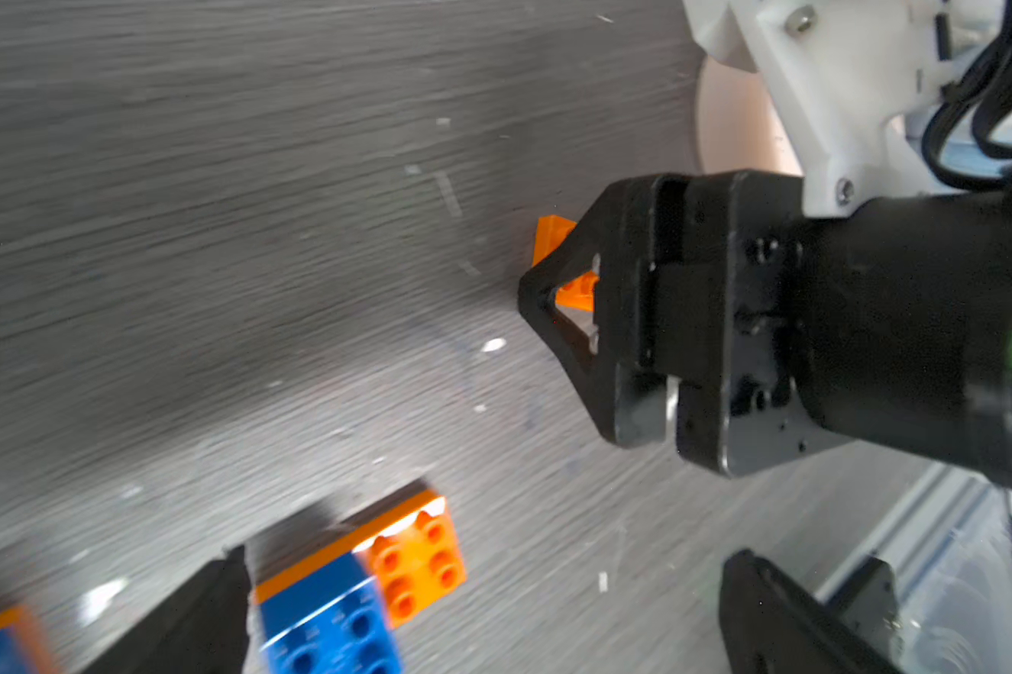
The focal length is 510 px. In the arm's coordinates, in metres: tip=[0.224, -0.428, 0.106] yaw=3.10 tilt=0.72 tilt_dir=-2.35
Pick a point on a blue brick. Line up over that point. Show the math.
Blue brick: pixel (334, 659)
Where the gripper would land: (340, 473)
Offset right in the picture ~ -0.009 m
Offset up in the picture ~ -0.039 m
Picture right, in the arm's axes = (cos(yaw), sin(yaw)) = (cos(3.10), sin(3.10)) = (-0.999, 0.042)
Picture up, in the arm's axes = (-sin(yaw), cos(yaw)) = (-0.042, -0.999)
Move = offset right * picture right + offset up * picture up = -0.009 * (-0.999, 0.042) + (-0.039) * (-0.042, -0.999) = (0.011, 0.039) m
Target = tip + move = (0.224, -0.428) + (0.011, 0.039) = (0.235, -0.389) m
Length of the move = sqrt(0.011**2 + 0.039**2) = 0.041 m
Lined up before moving (within 0.02 m)? 0.041 >= 0.02, so no
